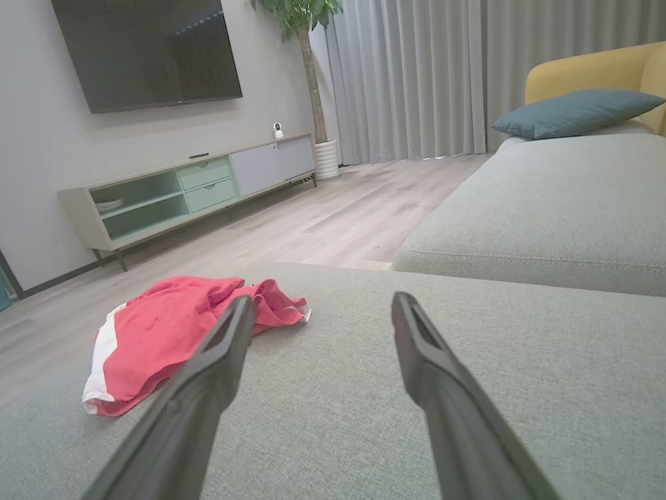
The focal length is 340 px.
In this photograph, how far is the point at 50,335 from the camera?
1.329 m

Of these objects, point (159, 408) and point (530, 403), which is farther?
point (530, 403)

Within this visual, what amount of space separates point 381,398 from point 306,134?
10.607 ft

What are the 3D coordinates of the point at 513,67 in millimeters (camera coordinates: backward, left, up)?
(-3186, -1592, 1618)

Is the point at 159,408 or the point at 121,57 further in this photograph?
the point at 121,57

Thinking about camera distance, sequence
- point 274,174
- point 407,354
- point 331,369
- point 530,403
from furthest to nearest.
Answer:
1. point 274,174
2. point 331,369
3. point 530,403
4. point 407,354

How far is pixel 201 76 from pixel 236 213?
1.042m

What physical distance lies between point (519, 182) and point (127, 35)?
8.035ft

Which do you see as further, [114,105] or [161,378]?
[114,105]

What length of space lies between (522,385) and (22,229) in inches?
95.59

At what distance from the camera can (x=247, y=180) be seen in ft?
8.746

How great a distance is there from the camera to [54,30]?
73.46 inches

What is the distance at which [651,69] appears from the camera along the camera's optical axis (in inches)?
70.74

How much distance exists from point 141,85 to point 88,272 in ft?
4.113

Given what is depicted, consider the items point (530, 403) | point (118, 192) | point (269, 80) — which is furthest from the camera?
point (269, 80)

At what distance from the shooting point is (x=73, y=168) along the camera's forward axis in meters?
1.987

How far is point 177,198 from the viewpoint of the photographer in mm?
2267

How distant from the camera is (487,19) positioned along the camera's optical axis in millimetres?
3160

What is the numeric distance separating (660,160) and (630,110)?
2.286 ft

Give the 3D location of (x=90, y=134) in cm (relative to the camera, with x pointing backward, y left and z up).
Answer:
(-205.7, 148.4, 70.9)

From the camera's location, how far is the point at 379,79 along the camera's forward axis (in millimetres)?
3783

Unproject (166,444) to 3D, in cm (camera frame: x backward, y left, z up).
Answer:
(-5.7, 3.0, -3.5)

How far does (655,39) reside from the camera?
2.634 meters
